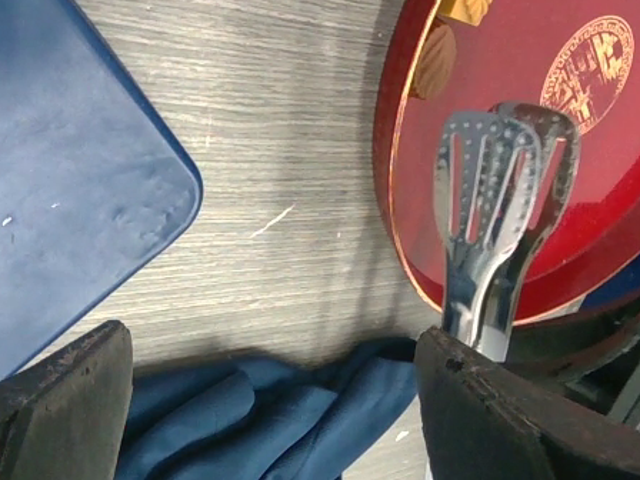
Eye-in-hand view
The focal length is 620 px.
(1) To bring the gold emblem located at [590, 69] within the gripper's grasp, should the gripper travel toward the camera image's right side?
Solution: yes
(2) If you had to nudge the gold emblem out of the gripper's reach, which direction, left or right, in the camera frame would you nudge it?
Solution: right
